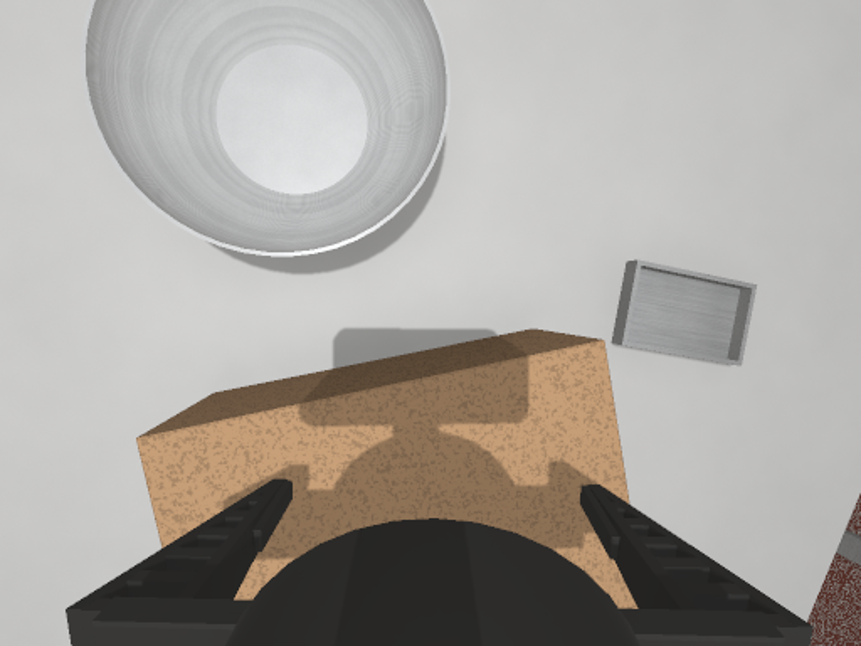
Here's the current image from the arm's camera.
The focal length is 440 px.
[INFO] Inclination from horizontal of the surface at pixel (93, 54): 73°
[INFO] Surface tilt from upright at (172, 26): 43°
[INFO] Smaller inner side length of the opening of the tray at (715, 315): 42mm
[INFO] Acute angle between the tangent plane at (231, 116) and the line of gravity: 90°
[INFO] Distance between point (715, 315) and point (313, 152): 241mm
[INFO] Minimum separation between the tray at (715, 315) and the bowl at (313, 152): 126mm
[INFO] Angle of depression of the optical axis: 81°
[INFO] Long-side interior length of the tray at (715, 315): 70mm
